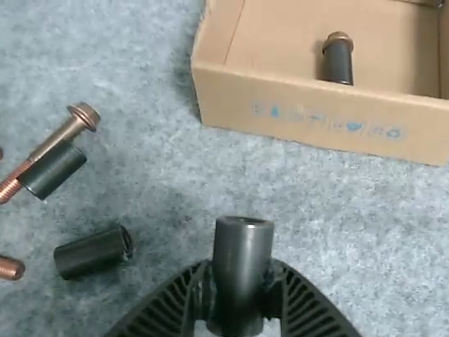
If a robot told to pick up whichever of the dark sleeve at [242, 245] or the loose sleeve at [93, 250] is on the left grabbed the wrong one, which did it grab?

The dark sleeve

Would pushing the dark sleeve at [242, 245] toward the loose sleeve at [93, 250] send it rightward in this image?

No

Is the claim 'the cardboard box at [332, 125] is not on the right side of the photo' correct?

No

